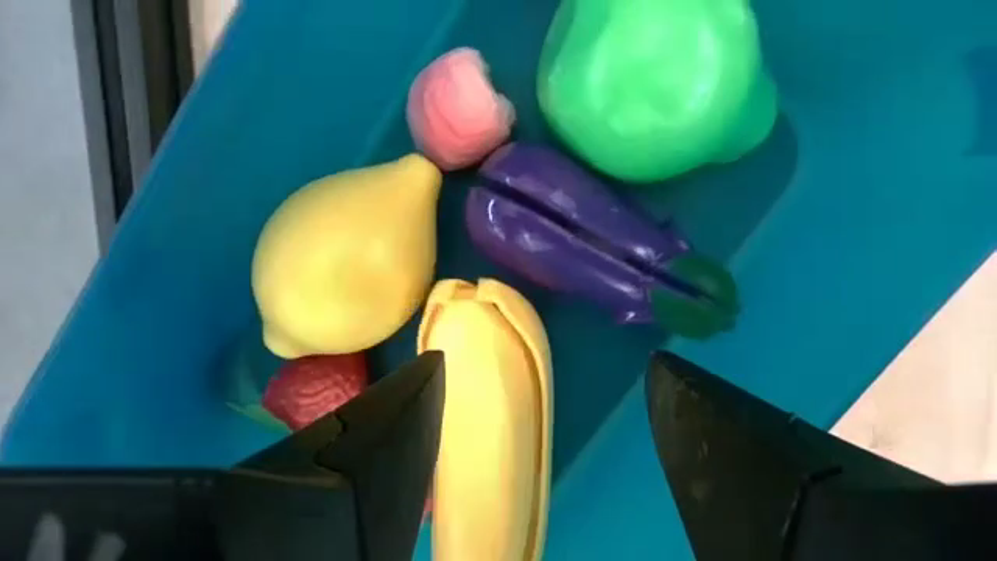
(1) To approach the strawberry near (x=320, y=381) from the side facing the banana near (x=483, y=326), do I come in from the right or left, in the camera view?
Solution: right
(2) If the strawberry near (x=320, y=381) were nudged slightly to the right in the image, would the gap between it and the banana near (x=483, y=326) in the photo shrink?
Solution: yes
